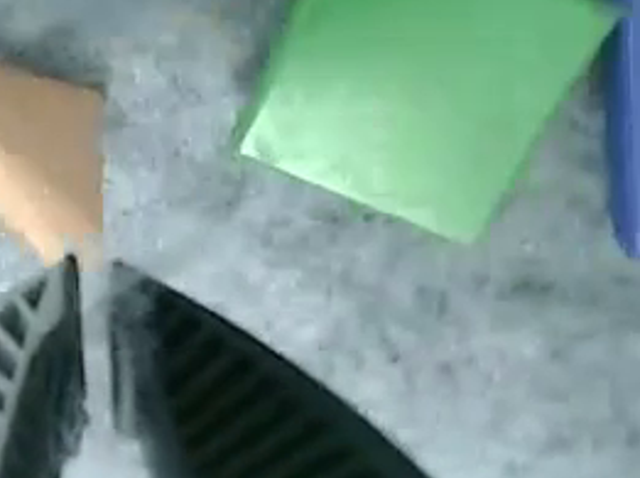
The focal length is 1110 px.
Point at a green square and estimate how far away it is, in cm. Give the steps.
Pixel: (427, 55)
Edge pixels: (289, 12), (541, 130)
Apparent span = √((541 - 289)² + (130 - 12)²) = 278 px
True span ≈ 3.6 cm
Depth = focal length · true span / apparent span = 1110 · 3.6 / 278 = 14.4 cm
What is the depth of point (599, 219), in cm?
16.3
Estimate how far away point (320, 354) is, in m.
0.173
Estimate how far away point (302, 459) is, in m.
0.099
